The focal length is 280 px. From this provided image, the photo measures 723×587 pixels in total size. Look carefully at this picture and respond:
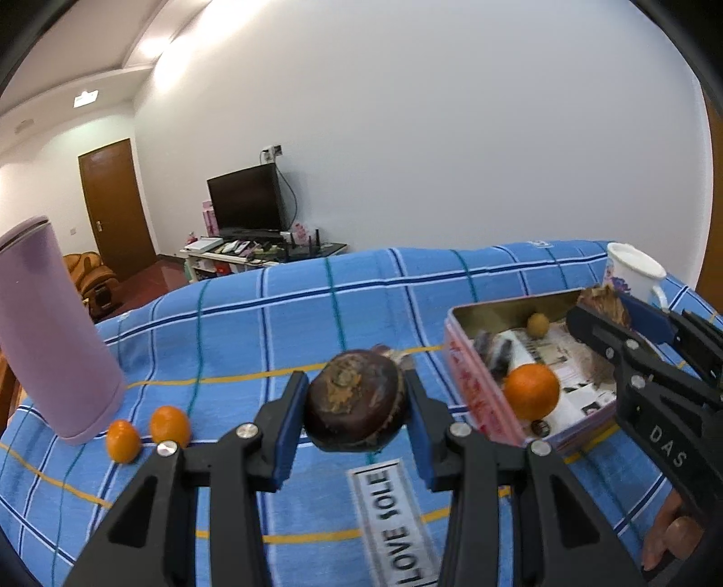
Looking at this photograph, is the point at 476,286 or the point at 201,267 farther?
the point at 201,267

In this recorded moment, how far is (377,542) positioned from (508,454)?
4.30 inches

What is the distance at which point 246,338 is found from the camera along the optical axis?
27.3 centimetres

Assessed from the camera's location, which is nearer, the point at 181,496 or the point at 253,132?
the point at 181,496

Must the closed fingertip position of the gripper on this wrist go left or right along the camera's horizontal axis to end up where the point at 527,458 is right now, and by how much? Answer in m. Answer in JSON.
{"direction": "right", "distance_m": 0.051}

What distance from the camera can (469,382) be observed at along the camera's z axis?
196 mm

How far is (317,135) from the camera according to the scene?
1.322 meters

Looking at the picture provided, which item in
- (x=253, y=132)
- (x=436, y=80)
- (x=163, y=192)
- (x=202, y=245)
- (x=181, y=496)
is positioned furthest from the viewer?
(x=163, y=192)

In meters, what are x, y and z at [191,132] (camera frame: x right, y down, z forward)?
(-1.490, -1.623, 1.836)

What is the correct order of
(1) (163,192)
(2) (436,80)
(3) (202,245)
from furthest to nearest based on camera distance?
(1) (163,192) → (3) (202,245) → (2) (436,80)

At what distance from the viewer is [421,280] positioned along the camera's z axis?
29.9 centimetres

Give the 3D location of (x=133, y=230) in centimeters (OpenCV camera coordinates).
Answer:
(-324.1, -115.1, 299.4)

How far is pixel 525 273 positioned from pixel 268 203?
63.00 inches

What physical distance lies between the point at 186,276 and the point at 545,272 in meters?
3.001

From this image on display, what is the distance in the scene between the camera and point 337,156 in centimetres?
133.6

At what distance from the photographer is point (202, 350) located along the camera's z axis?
0.267 meters

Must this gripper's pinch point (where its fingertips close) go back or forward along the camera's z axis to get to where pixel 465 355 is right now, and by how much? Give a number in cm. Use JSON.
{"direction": "forward", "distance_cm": 7.1}

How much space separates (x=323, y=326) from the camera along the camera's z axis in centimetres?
27.9

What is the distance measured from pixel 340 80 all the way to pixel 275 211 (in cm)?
88.2

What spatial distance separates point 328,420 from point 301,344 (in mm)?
183

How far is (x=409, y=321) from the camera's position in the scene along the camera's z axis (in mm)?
285

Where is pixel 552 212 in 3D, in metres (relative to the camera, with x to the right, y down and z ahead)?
(0.856, -0.416, 0.907)

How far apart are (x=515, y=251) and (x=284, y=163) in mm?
1610

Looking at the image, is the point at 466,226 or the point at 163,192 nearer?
the point at 466,226

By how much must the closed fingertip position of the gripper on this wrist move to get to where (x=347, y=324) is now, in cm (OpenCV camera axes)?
(-0.6, -1.9, 15.0)

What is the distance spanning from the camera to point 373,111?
3.613 feet

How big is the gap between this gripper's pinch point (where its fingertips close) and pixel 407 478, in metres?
0.088
